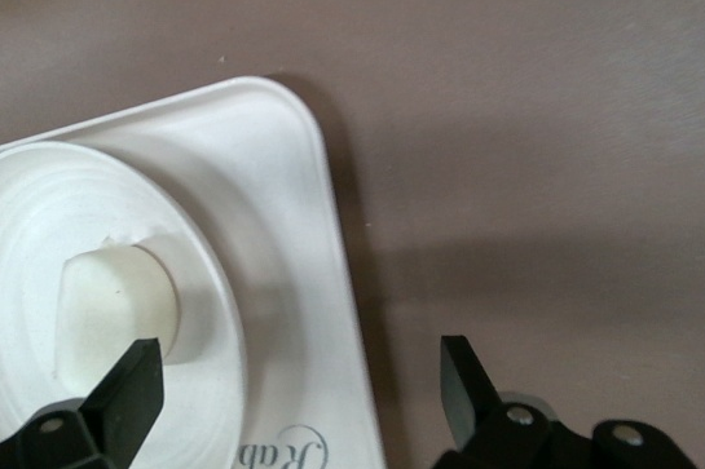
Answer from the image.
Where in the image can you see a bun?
(111, 306)

